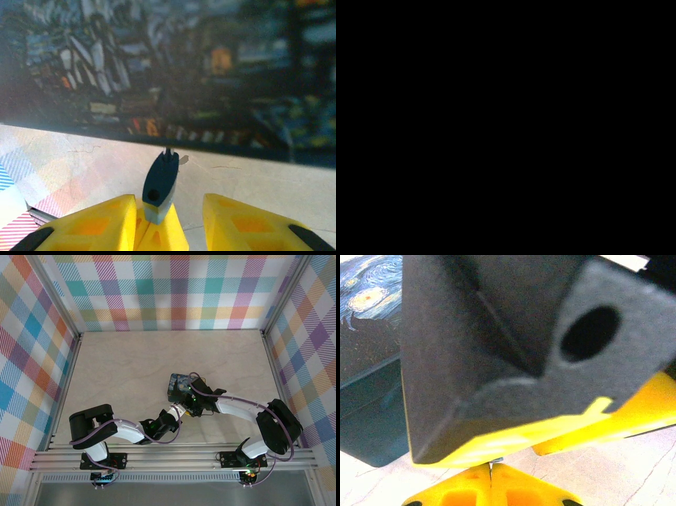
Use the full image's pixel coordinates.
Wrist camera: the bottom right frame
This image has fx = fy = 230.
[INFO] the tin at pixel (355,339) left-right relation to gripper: left
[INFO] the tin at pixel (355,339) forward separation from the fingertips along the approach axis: 4 centimetres
